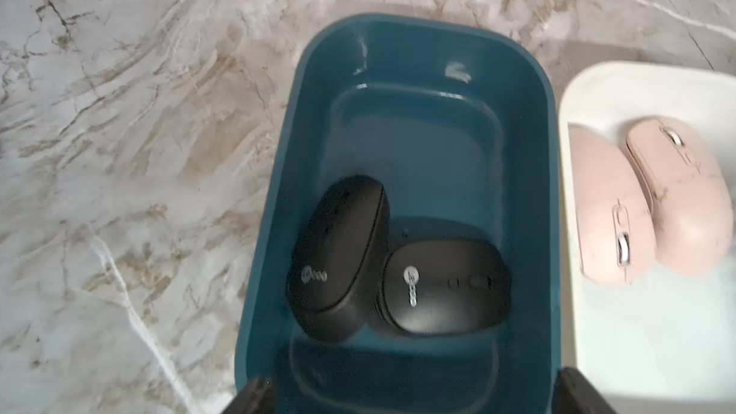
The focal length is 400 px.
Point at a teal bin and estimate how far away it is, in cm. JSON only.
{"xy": [423, 105], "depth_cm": 31.1}
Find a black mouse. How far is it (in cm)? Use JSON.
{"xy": [442, 293], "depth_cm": 24.6}
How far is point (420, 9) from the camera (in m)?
0.35
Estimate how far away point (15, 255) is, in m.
0.26
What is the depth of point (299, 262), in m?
0.25
